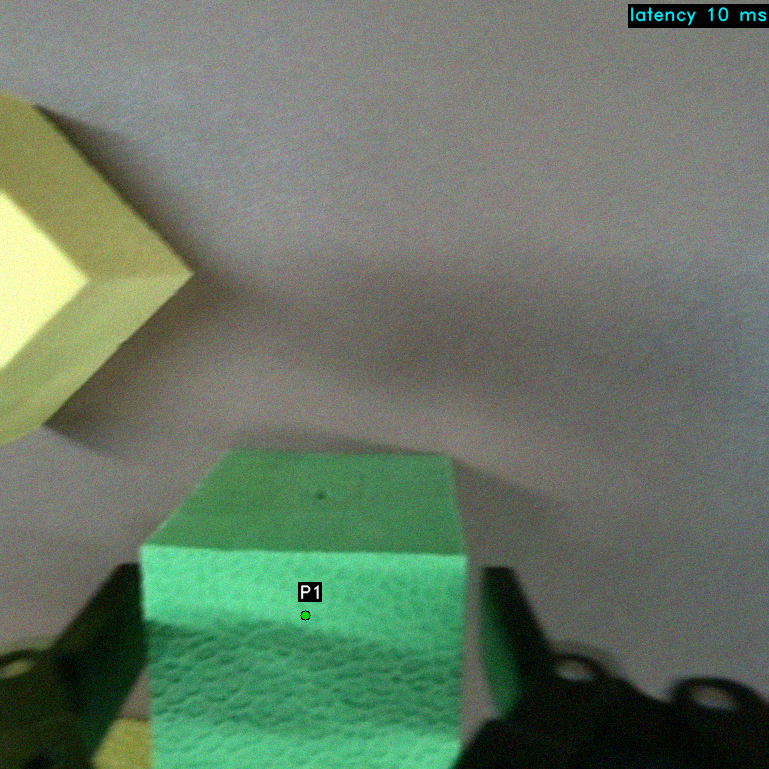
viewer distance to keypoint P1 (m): 0.124
